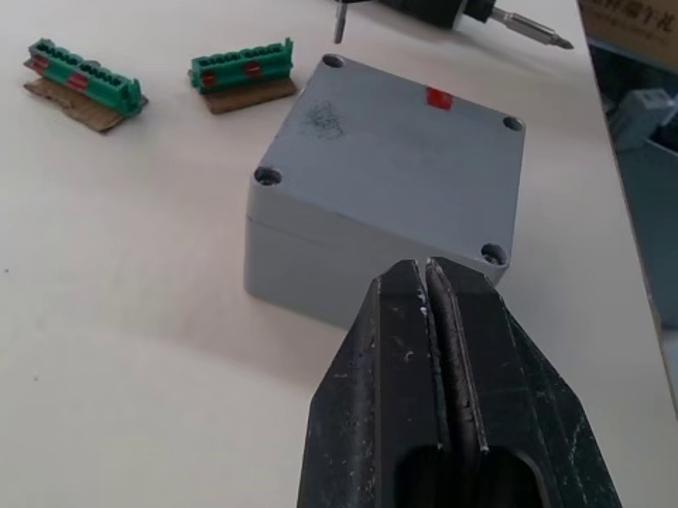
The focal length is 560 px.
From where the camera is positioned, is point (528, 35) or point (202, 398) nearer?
point (202, 398)

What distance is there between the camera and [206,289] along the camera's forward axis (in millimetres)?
198

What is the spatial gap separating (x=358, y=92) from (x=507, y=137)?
5.5 cm

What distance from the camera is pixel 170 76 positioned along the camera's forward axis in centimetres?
25.8

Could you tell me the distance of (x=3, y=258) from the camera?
0.624 ft

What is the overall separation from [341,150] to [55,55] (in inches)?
5.56

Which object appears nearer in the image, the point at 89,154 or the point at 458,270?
the point at 458,270

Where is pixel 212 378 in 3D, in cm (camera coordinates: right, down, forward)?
(-4.0, 3.9, 18.0)

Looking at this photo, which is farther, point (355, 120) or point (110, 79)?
point (110, 79)

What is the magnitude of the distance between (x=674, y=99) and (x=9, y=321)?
1.567 m

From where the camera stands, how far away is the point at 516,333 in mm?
71

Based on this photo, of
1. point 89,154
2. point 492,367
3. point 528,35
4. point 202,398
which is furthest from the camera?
point 528,35

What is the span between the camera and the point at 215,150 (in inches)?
9.35

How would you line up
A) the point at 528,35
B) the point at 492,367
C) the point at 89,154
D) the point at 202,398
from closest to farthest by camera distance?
the point at 492,367 → the point at 202,398 → the point at 89,154 → the point at 528,35

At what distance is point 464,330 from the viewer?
0.070 m

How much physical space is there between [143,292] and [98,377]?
0.032 m

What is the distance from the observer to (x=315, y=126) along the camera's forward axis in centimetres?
17.5

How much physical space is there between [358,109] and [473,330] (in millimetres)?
128

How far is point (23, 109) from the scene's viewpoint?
230mm

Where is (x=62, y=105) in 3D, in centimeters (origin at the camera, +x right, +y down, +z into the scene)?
(-11.3, -6.1, 23.2)

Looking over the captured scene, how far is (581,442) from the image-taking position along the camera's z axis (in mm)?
61

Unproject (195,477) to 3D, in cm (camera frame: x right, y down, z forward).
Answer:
(-4.1, 6.4, 16.3)

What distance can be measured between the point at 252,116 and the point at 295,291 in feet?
0.332
